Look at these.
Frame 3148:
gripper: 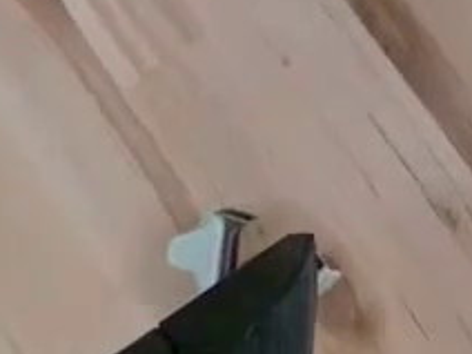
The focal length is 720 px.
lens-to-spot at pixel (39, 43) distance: 30.1 cm
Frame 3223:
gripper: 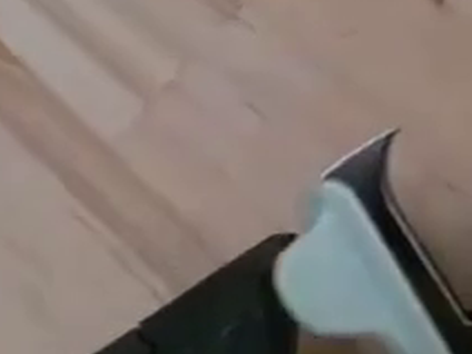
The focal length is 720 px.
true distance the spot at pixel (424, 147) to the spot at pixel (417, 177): 0.5 cm
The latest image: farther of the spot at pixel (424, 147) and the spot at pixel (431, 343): The spot at pixel (424, 147)
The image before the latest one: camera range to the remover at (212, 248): 24.6 cm
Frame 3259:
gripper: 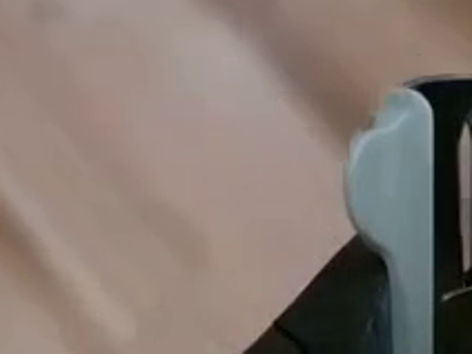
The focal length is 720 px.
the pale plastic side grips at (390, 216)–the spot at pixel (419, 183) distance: 0.5 cm
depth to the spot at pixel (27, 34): 26.2 cm
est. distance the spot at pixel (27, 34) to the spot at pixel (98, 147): 5.0 cm
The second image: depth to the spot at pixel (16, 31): 14.8 cm
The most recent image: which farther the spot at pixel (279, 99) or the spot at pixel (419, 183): The spot at pixel (279, 99)
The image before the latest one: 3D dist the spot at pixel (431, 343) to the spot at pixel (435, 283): 0.7 cm
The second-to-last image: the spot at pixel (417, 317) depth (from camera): 8.5 cm
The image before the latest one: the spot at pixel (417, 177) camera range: 11.5 cm
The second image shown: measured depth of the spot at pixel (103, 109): 13.8 cm
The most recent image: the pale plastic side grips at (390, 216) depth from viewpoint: 8.8 cm
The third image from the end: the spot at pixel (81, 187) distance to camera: 29.3 cm
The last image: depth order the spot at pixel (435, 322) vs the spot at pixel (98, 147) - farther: The spot at pixel (98, 147)
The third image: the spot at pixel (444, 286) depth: 8.9 cm
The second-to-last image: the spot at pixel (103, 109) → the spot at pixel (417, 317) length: 7.5 cm
